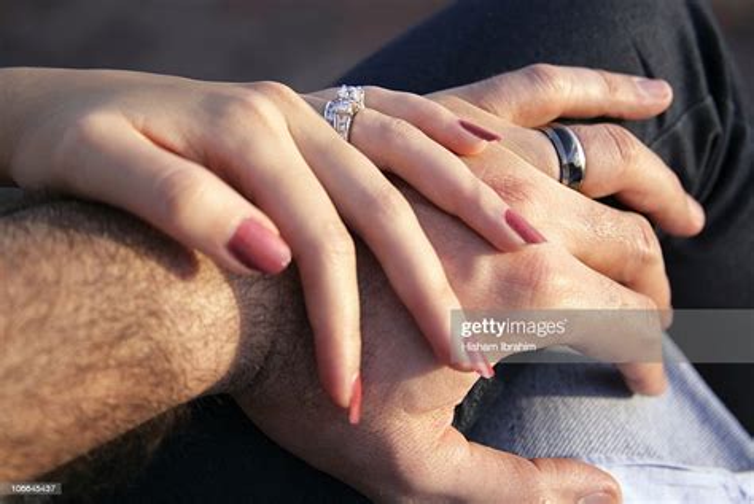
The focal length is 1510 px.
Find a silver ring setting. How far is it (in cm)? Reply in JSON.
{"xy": [568, 155], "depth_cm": 49.5}
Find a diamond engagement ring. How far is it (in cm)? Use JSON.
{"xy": [344, 108], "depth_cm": 46.8}
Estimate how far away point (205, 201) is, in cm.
40.1
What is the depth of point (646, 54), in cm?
54.7
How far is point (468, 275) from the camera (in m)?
0.442
